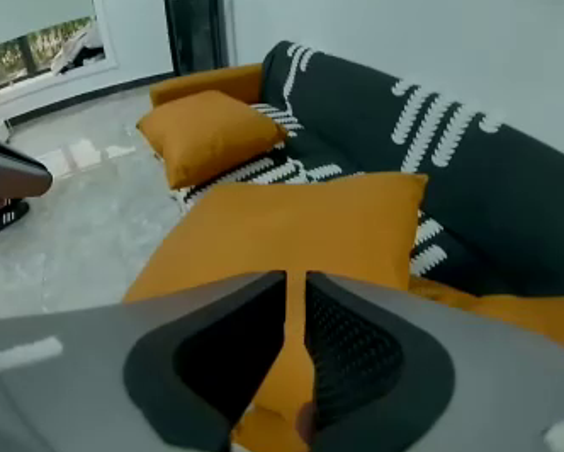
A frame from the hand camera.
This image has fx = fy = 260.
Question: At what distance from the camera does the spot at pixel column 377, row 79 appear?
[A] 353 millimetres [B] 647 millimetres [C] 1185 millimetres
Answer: [B]

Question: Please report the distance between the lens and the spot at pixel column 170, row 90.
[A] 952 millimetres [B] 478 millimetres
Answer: [A]

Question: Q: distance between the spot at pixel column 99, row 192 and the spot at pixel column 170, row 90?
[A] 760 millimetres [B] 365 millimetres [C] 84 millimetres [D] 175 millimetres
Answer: [A]

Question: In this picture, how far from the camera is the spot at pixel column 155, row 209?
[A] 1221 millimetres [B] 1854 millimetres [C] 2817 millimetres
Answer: [A]

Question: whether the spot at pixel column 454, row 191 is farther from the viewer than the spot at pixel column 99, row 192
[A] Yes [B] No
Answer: [B]

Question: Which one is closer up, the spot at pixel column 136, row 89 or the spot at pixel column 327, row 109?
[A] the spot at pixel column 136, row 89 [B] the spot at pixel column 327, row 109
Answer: [B]

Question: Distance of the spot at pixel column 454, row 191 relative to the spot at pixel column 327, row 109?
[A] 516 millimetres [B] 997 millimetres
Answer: [A]

